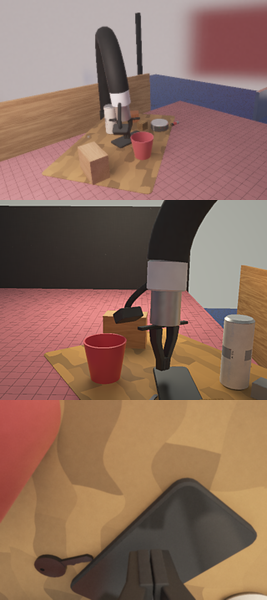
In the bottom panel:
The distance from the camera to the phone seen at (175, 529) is 12 cm.
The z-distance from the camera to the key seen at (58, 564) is 16 cm.
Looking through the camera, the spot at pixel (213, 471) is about 11 cm away.
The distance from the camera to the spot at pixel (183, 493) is 11 cm.
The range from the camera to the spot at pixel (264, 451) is 10 cm.
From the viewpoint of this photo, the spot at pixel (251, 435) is 10 cm away.
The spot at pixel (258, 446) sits 10 cm from the camera.
